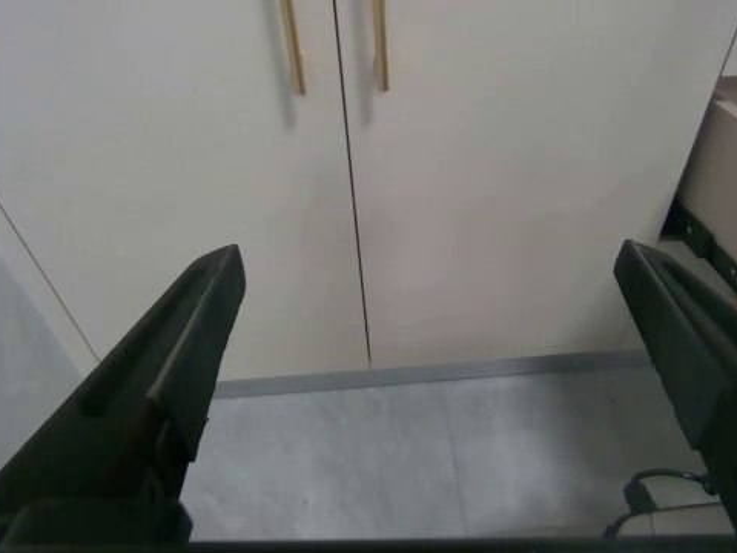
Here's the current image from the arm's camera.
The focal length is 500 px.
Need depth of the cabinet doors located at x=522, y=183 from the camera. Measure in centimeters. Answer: Its depth is about 59.3 cm.
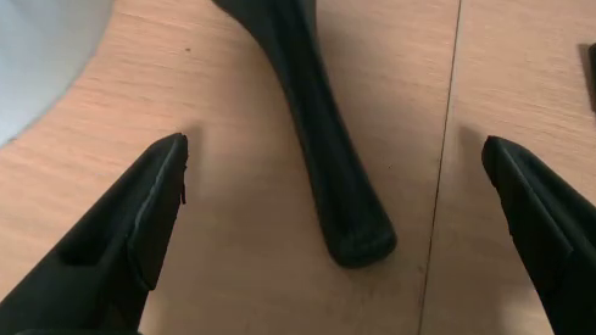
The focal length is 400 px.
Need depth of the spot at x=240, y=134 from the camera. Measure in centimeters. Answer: Its depth is about 16.0 cm.
